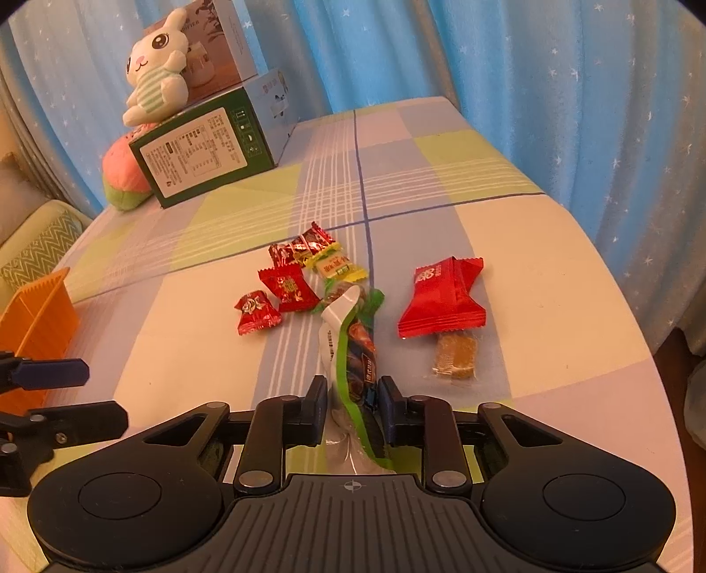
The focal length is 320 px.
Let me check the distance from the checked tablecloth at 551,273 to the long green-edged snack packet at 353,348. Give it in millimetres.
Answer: I get 151 mm.
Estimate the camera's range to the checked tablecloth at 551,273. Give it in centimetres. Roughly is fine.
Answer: Maybe 19 cm.
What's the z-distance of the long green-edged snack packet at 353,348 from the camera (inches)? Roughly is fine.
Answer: The long green-edged snack packet at 353,348 sits about 5 in away.
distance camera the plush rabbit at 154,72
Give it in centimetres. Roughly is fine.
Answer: Around 32 cm.
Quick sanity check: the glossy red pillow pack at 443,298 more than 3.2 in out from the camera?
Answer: yes
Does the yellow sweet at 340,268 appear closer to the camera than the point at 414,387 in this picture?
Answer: no
